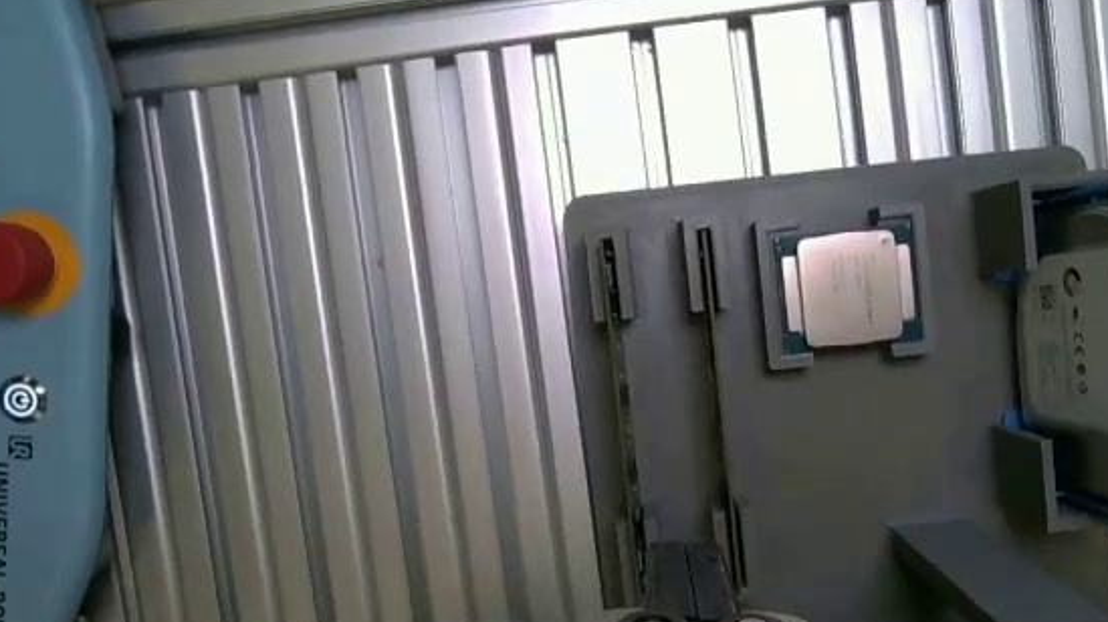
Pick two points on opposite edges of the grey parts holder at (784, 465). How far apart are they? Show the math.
True size ≈ 17.2 cm
Opposite edges: (585, 432), (1014, 387)
Size in the image = √((1014 - 585)² + (432 - 387)²) = 431 px
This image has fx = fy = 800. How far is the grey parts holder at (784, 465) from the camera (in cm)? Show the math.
Distance = focal length · true size / size in the image = 800 · 17.2 / 431 = 31.9 cm
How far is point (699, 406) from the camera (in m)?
0.317
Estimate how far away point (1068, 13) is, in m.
0.318
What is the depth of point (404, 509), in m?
0.327
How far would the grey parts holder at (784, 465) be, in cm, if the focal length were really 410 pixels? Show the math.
Distance = focal length · true size / size in the image = 410 · 17.2 / 431 = 16.4 cm
